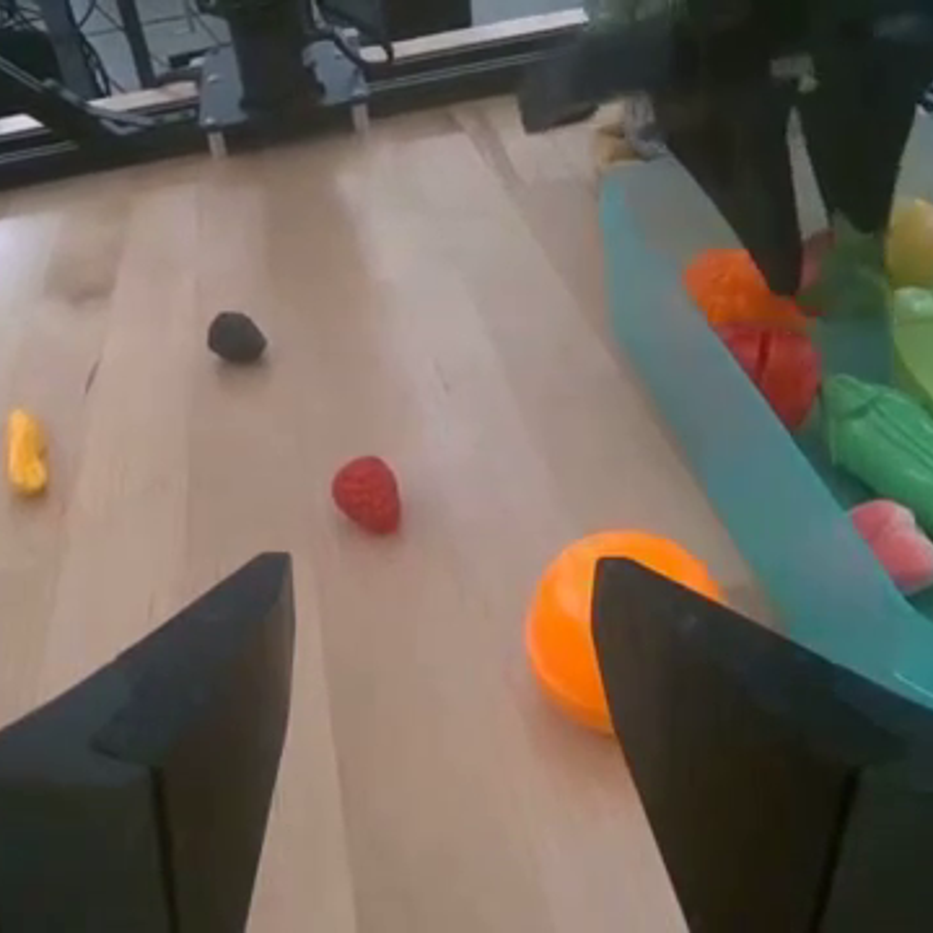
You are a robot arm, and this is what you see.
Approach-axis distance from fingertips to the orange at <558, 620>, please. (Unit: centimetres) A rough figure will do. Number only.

10

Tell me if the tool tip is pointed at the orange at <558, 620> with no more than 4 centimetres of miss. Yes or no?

no

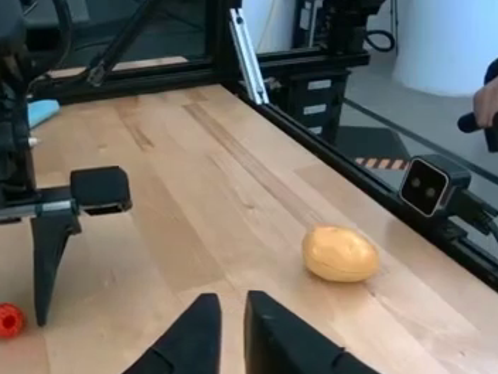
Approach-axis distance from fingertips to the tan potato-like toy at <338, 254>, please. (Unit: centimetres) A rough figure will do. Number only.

22

